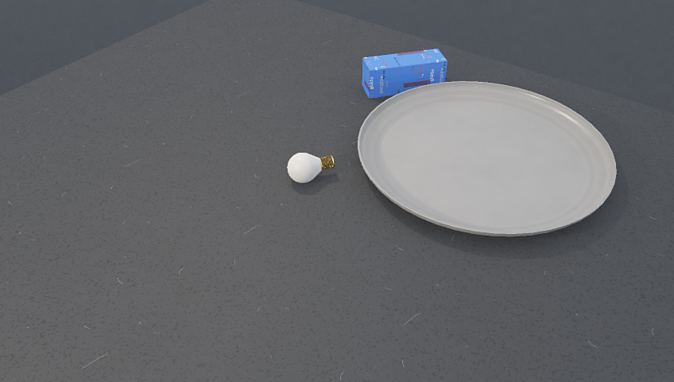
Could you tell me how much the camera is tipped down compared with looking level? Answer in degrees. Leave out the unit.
41

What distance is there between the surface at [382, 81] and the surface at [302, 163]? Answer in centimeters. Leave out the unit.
19.0

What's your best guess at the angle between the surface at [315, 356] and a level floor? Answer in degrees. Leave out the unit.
0

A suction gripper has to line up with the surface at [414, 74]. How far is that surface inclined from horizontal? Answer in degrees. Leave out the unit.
90

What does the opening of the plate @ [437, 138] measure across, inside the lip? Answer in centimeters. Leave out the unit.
25.9

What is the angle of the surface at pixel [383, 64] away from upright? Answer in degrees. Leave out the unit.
89

